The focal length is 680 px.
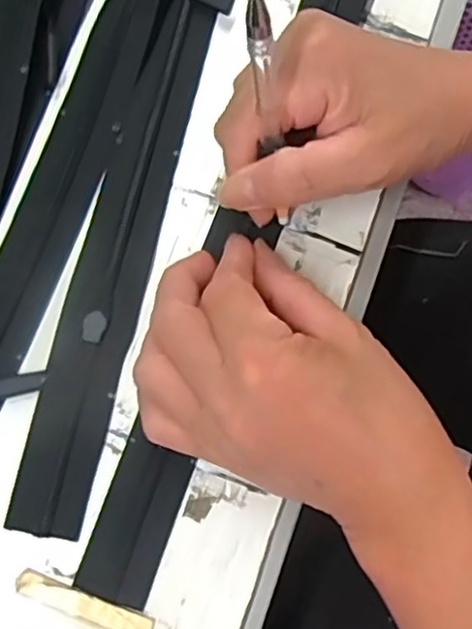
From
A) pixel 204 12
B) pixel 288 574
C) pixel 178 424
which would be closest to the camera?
pixel 178 424

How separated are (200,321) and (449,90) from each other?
133mm

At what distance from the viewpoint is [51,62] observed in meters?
0.318

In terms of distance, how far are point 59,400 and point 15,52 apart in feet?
0.528

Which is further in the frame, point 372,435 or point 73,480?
point 73,480

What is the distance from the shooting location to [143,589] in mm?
285

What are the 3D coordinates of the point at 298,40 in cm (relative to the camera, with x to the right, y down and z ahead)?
(2.4, -10.2, 25.0)

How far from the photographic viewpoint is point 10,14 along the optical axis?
319 mm

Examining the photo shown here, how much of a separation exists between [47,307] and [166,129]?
0.100 metres

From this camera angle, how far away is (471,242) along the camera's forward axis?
0.424 meters

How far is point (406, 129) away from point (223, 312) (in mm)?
99

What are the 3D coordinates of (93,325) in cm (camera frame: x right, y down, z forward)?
(-6.1, 0.5, 29.2)

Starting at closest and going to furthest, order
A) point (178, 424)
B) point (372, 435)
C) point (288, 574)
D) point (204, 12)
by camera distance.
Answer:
point (372, 435) < point (178, 424) < point (204, 12) < point (288, 574)

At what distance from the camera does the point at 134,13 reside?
1.062 feet

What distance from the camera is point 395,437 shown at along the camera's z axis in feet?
0.803

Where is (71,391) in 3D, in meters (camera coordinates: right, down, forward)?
(-0.071, 0.033, 0.294)

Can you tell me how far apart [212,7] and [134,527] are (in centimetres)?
24.4

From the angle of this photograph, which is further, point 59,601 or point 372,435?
point 59,601

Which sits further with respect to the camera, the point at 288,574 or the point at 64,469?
the point at 288,574

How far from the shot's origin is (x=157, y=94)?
0.318m

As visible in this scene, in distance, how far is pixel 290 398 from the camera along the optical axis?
0.757 ft

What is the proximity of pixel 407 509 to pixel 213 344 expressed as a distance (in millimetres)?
92

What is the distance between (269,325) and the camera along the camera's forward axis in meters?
0.246
